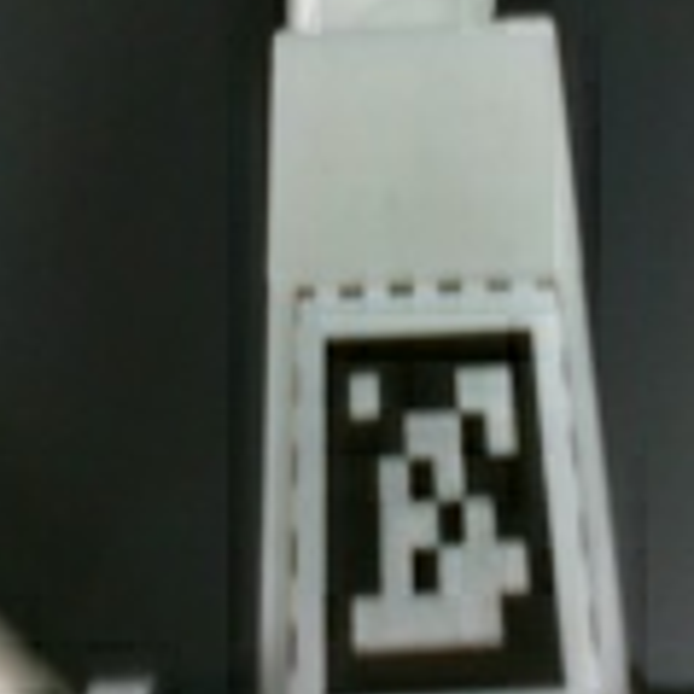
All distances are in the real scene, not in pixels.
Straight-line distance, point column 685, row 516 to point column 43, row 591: 15.2 centimetres.
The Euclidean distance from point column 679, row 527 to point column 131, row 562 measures 13.0 centimetres.
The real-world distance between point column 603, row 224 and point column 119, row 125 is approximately 12.0 centimetres.
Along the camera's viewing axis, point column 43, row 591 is 21.8 centimetres out.
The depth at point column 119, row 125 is 22.6 centimetres.
